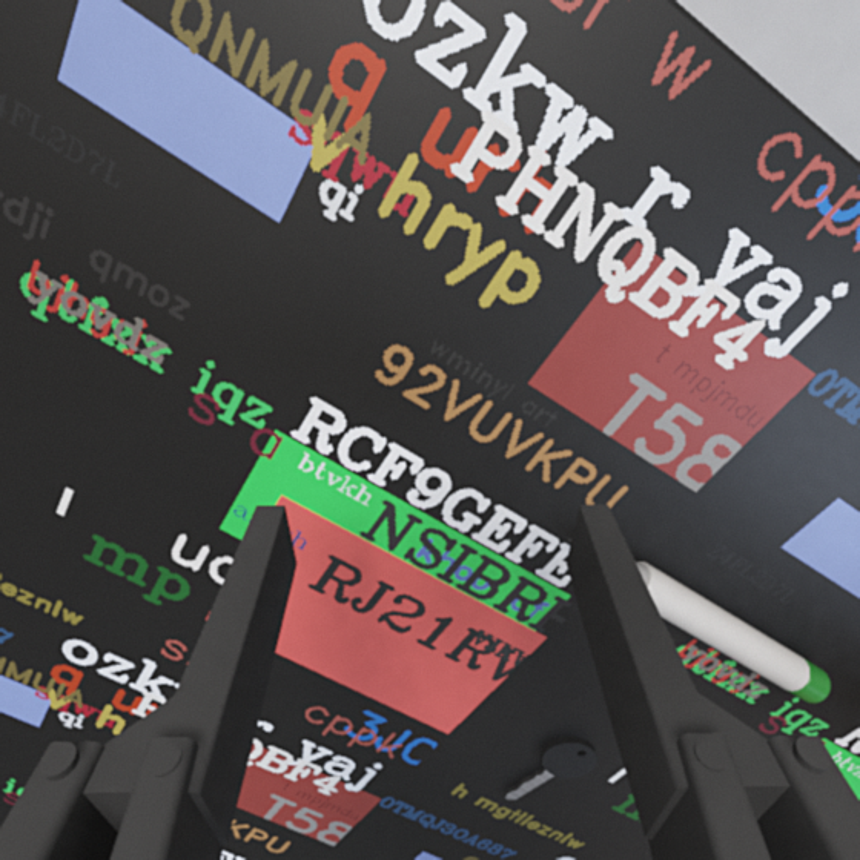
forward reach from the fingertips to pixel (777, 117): 64 mm.
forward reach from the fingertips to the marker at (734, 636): 20 mm.
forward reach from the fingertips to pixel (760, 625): 30 mm.
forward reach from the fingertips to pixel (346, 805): 16 mm.
